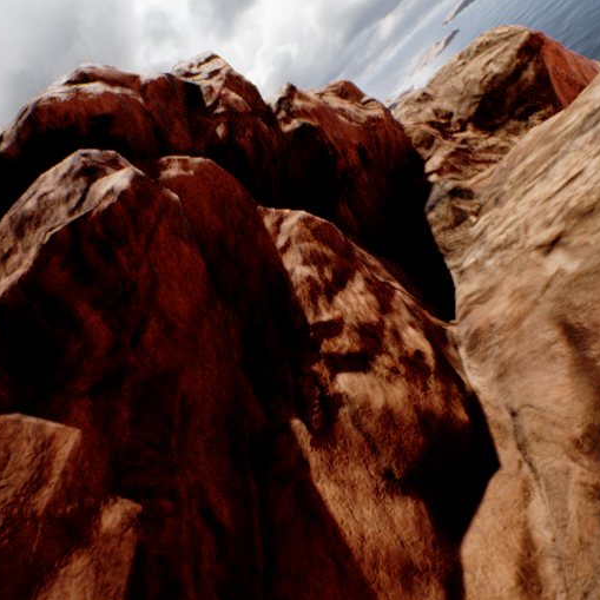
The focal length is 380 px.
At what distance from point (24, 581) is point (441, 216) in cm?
1394

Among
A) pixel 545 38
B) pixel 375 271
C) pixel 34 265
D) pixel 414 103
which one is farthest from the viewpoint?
pixel 414 103

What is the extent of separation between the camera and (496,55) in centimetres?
1895

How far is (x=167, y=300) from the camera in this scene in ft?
19.8

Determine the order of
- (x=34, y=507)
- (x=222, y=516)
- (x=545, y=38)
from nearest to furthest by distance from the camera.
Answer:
(x=34, y=507) < (x=222, y=516) < (x=545, y=38)

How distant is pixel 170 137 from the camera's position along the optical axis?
1095 cm

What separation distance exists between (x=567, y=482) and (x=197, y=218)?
26.4 ft

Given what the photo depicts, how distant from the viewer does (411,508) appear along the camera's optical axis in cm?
547

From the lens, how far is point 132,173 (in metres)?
6.36

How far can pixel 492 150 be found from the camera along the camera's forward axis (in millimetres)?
16902

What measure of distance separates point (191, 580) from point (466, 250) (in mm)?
11335

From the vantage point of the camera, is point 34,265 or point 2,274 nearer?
point 34,265

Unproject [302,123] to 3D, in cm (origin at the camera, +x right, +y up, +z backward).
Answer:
(7, 604, -1355)

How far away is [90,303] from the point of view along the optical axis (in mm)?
5239

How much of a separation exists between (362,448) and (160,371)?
3.46 metres

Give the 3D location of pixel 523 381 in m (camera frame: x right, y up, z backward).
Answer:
(4.23, -1.56, -7.13)

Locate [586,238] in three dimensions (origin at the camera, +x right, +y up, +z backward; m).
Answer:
(5.52, 1.15, -7.54)

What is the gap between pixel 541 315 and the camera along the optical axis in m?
7.57

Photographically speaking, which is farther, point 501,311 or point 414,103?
point 414,103

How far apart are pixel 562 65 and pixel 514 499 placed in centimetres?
2045

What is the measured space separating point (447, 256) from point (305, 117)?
7.03 m

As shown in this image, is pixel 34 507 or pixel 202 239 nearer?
pixel 34 507

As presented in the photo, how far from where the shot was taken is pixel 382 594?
454 centimetres
